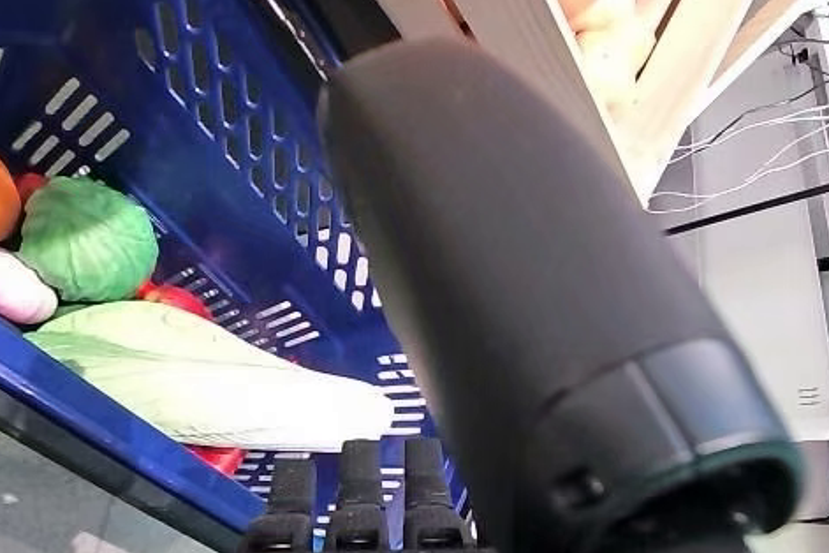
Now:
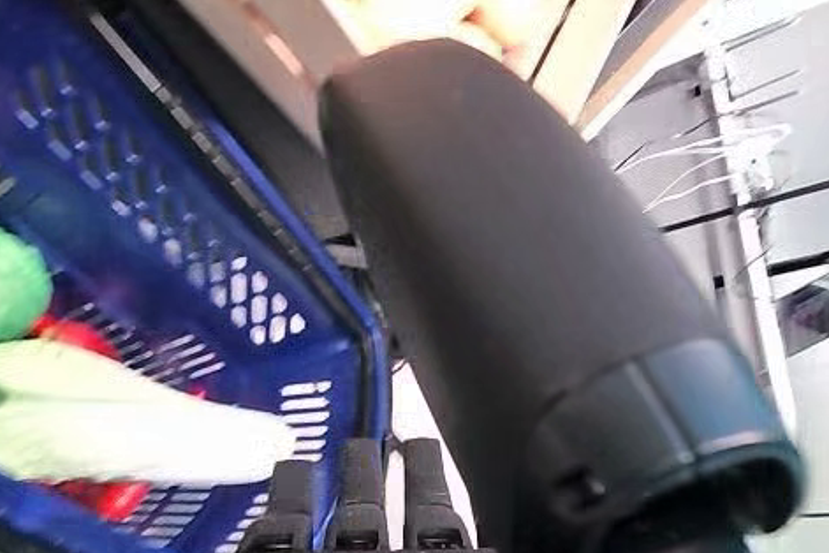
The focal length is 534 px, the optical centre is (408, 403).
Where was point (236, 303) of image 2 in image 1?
[339, 266]
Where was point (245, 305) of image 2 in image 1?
[347, 268]
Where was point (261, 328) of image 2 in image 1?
[362, 293]
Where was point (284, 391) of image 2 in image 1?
[381, 361]
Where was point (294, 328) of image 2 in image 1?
hidden
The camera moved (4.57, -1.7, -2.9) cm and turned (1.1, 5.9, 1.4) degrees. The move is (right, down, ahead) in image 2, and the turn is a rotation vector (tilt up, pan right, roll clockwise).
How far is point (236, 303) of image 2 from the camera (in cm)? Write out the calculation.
In image 1: (339, 266)
Lens distortion: small
With the camera's turn undone = (339, 266) rotated by (-1.1, -5.9, -1.4) degrees = (279, 277)
Parallax in x = 279 - 236 = 43 px
Pixels from centre = 279 - 408 = -129 px
Depth = (focal length * move right - pixels from centre * move ahead) / parallax = (534 * 4.57 - (-129) * (-2.9)) / 43 = (2440.38 - 374.1) / 43 = 2066.28 / 43 = 48.1 cm
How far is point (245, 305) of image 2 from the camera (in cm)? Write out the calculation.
In image 1: (347, 268)
Lens distortion: small
With the camera's turn undone = (347, 268) rotated by (-1.1, -5.9, -1.4) degrees = (288, 279)
Parallax in x = 288 - 245 = 43 px
Pixels from centre = 288 - 408 = -120 px
Depth = (focal length * move right - pixels from centre * move ahead) / parallax = (534 * 4.57 - (-120) * (-2.9)) / 43 = (2440.38 - 348) / 43 = 2092.38 / 43 = 48.7 cm
